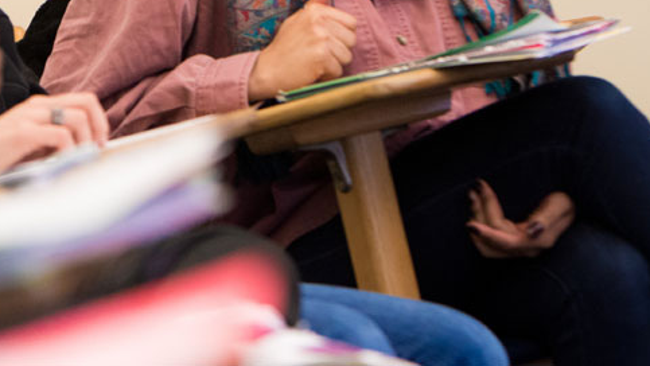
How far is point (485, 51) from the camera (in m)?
4.345
